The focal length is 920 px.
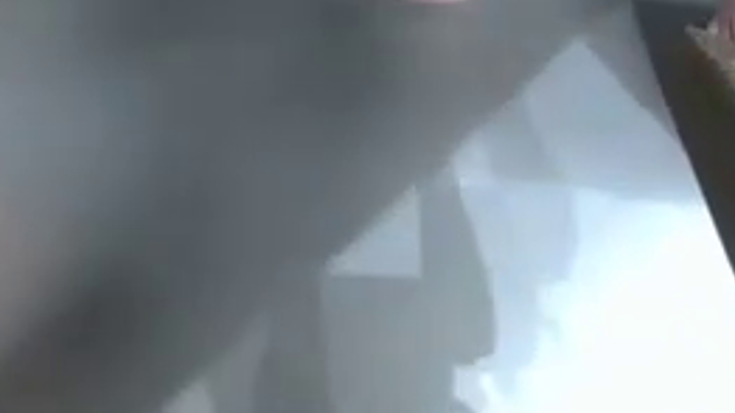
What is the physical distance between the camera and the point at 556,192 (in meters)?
0.273

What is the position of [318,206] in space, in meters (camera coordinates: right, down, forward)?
(-0.015, -0.001, 0.273)

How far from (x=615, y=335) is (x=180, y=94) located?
14.4 centimetres

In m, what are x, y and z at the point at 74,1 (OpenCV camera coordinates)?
(-0.100, -0.070, 0.299)

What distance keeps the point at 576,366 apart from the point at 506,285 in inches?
1.07

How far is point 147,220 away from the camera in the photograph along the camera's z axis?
0.901 ft

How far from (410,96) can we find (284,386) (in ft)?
0.306

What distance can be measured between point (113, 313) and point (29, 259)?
3.3cm

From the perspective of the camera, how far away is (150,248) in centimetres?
27.2

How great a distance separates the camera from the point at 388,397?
0.837 feet

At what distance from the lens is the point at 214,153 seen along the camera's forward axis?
0.280 meters

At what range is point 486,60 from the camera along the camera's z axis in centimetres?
28.6

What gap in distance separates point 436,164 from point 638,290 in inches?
2.51

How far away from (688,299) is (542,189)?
47 mm

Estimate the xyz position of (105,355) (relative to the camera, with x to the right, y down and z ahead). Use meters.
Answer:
(-0.076, 0.043, 0.263)

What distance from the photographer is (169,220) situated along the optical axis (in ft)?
0.900

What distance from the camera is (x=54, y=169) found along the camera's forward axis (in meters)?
0.281

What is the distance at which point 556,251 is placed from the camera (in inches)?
10.50
